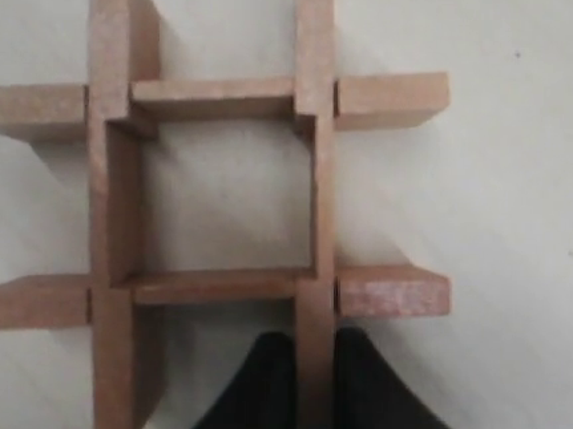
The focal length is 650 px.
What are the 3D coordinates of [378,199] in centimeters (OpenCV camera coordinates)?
(1.8, -0.3, 13.0)

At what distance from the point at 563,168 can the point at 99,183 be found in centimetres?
9.0

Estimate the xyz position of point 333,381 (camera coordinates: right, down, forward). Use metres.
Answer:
(0.007, 0.026, 0.103)

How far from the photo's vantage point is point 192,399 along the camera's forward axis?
128mm

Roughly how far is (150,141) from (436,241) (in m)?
0.060

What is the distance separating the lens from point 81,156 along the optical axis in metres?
0.127

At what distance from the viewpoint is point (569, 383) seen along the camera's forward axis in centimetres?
13.3

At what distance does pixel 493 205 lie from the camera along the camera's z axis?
0.432 ft

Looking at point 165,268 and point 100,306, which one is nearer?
point 100,306

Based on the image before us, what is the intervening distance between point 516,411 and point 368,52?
7.8 centimetres

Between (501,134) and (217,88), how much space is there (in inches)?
2.37

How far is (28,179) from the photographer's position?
0.127 meters

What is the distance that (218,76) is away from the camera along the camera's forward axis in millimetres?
129

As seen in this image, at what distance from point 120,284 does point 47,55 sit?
50 millimetres

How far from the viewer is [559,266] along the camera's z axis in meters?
0.132

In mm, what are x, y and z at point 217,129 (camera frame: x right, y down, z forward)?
(-14, -17, 128)

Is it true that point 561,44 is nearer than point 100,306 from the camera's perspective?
No

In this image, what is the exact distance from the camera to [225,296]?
0.341 ft

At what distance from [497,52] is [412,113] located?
33 millimetres

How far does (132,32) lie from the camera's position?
105 mm
